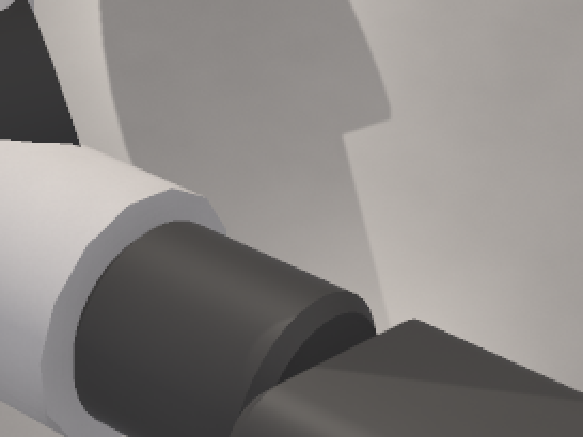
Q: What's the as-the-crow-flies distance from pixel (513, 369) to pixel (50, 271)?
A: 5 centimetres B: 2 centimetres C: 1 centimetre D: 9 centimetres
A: D
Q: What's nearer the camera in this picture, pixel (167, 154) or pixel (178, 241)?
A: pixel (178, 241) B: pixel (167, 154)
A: A
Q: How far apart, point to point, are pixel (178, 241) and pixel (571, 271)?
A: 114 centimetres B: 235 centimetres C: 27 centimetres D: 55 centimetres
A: C
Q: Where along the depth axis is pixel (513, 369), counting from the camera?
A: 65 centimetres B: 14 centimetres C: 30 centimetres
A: C
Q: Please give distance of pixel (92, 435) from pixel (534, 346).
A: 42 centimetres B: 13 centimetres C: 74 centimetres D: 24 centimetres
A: D
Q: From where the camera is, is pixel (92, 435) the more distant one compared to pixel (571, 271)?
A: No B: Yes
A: A
